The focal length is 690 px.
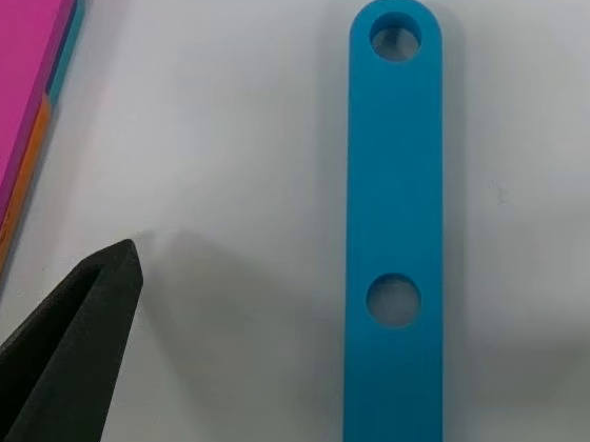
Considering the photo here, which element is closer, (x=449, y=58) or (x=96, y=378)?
(x=96, y=378)

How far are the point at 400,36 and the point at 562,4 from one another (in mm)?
38

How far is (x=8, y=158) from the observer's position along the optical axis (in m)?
0.132

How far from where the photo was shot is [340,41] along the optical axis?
0.148 m

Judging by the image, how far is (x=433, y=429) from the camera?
119 millimetres

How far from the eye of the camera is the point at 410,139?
0.131 m

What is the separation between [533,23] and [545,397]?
0.079 metres

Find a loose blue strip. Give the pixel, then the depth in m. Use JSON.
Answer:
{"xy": [393, 407], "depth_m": 0.120}

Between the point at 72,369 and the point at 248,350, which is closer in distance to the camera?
the point at 72,369

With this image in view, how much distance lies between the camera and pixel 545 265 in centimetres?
13.5

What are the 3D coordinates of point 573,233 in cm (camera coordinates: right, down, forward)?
(5.7, 0.2, 13.6)

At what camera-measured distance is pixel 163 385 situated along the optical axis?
134 mm

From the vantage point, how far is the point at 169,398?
5.24 inches

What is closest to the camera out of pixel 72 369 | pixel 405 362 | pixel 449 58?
pixel 72 369

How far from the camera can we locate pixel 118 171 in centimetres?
14.6

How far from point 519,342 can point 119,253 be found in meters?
0.077

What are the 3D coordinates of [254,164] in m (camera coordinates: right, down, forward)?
(-0.008, -0.011, 0.144)

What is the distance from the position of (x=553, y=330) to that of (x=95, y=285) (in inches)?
3.39
